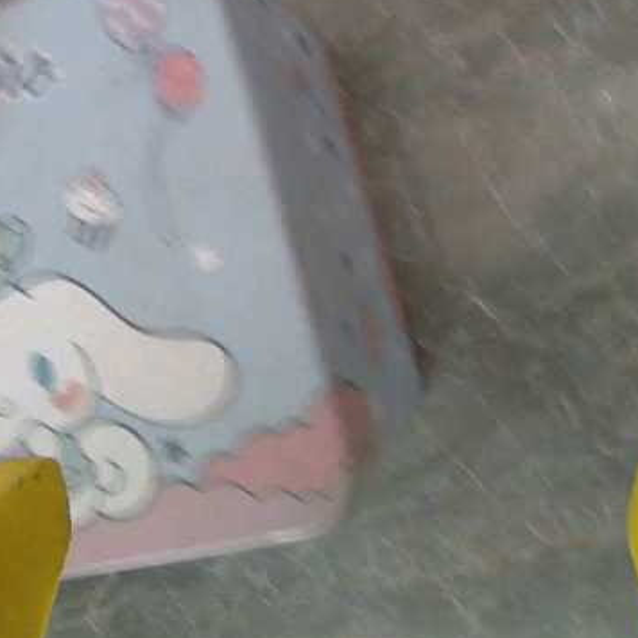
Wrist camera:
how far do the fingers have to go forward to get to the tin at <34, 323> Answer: 64 mm
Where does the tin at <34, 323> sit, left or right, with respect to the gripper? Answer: left
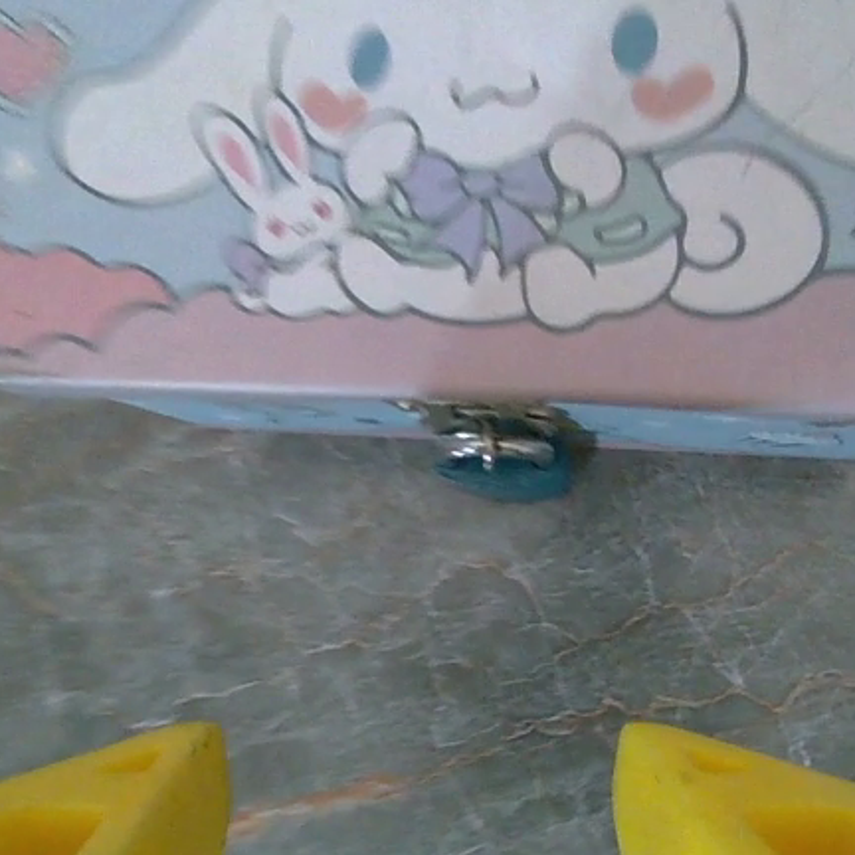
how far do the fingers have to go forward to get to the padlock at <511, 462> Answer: 55 mm
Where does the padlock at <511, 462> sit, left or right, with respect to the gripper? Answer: right
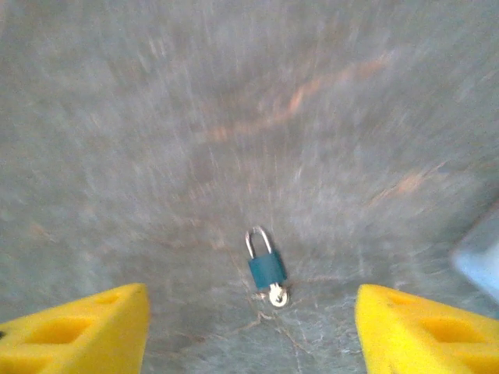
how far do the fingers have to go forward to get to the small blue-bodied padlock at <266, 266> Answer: 118 mm
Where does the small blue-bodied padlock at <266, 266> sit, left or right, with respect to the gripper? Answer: right
